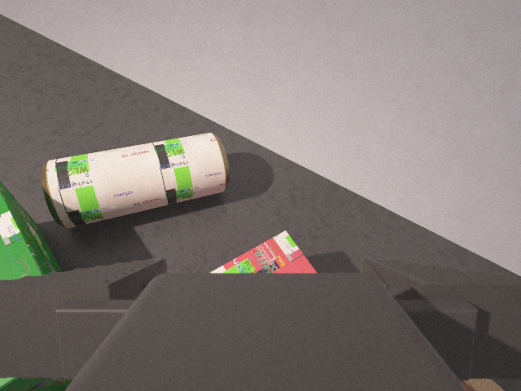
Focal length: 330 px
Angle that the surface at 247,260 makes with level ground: 0°
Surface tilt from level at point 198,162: 30°
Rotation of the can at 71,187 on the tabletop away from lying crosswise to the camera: 22°
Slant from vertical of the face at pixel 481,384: 90°
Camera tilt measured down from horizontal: 55°
